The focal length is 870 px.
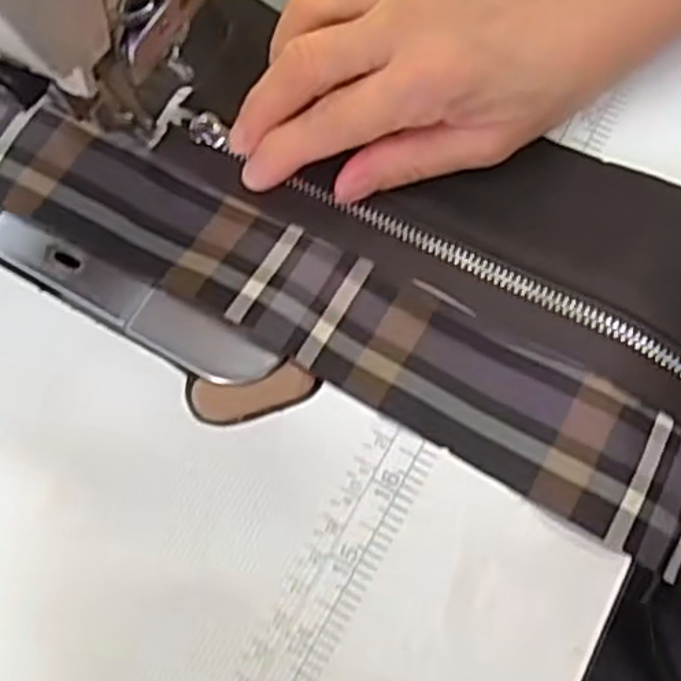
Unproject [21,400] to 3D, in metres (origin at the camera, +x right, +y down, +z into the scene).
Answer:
(-0.103, 0.019, 0.293)

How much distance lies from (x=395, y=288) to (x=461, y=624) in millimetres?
106

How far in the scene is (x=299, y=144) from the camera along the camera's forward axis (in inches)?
11.14

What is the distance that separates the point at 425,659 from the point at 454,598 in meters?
0.019

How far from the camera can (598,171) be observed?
0.294 m

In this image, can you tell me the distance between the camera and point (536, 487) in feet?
0.881

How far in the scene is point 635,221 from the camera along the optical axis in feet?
0.933

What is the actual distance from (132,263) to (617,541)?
0.181 meters

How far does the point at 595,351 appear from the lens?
272 millimetres

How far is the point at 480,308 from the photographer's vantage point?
0.932 ft

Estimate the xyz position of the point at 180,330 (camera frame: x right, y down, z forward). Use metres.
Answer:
(-0.053, -0.004, 0.295)

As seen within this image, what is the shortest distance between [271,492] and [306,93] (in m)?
0.127

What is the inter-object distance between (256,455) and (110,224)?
0.316 feet

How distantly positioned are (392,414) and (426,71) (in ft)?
0.356

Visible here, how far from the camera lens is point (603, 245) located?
0.283 m

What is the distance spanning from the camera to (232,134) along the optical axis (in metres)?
0.304

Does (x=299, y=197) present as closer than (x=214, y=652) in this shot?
No

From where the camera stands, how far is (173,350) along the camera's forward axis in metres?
0.294

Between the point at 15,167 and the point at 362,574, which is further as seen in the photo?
the point at 15,167

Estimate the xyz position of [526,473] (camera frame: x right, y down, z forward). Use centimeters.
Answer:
(5.8, 4.1, 27.0)
